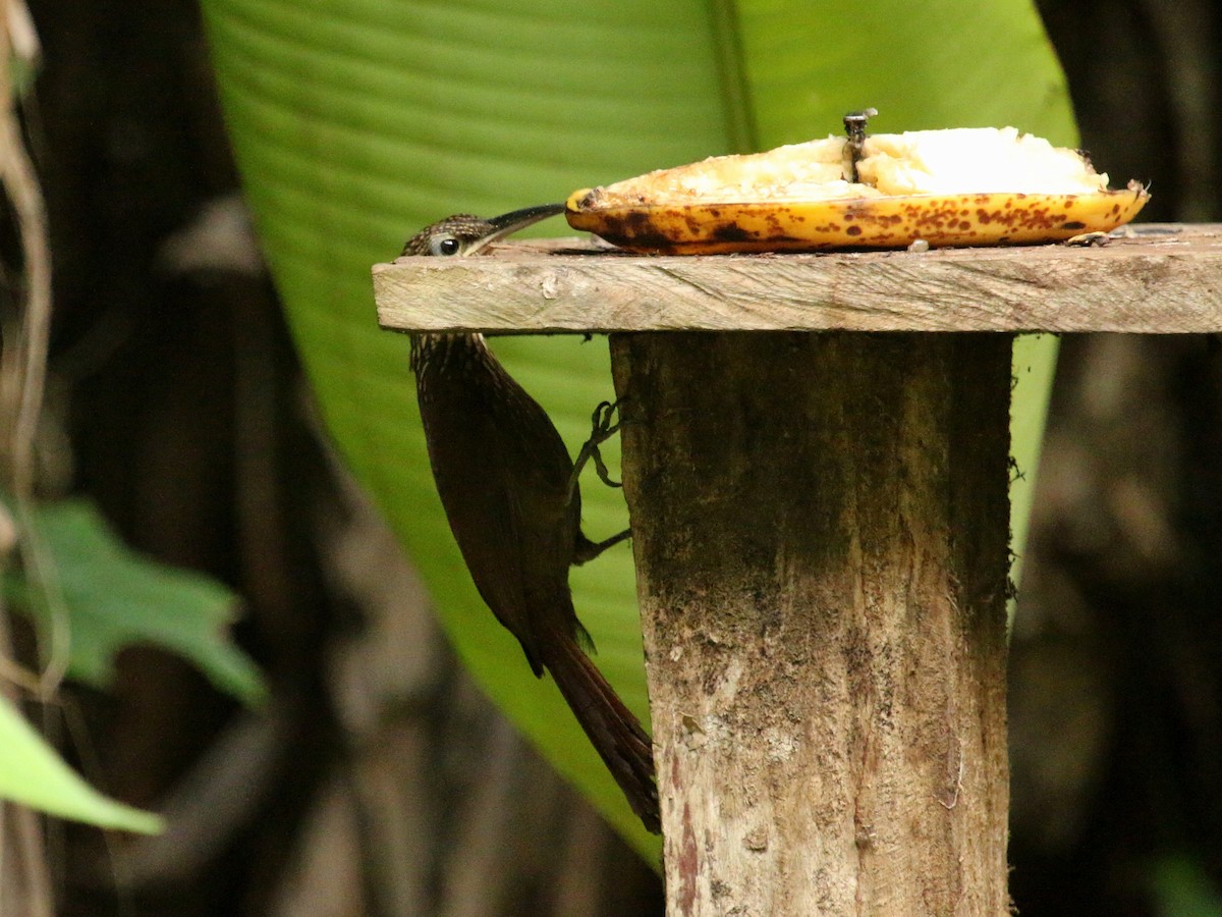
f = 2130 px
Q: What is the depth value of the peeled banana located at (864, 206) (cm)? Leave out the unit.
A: 55.6
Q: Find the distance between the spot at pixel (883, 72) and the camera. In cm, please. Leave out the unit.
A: 72.1
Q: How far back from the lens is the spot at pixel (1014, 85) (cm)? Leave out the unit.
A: 73.8
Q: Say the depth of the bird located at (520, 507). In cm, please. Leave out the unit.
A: 82.2
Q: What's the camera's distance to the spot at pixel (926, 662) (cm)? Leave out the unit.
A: 61.3
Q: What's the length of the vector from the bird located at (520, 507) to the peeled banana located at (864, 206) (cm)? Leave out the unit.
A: 29.7
